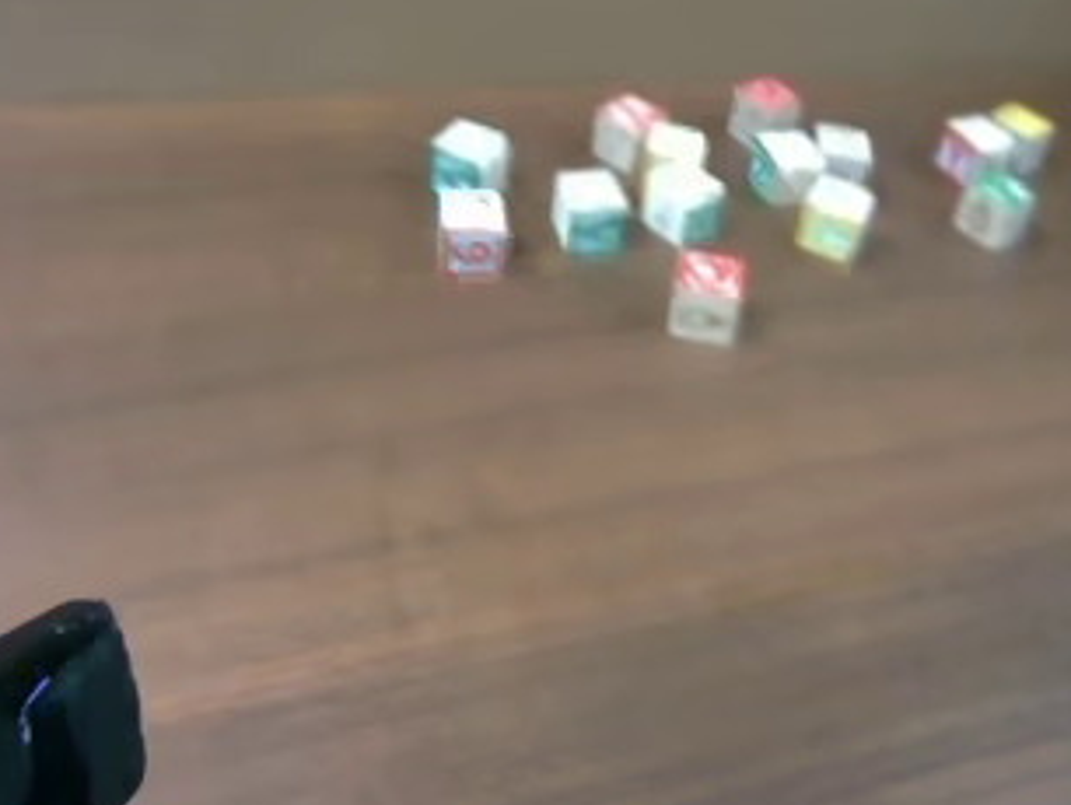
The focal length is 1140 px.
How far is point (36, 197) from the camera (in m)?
0.54
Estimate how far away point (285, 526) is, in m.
0.42
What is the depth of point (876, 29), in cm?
77.2
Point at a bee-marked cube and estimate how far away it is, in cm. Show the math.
Pixel: (708, 274)
Endpoints: (702, 342), (714, 252)
Span in pixels = sqrt((714 - 702)^2 + (342 - 252)^2) = 91 px
Actual span: about 4.2 cm
Depth = focal length * actual span / span in pixels = 1140 * 4.2 / 91 = 52.6 cm
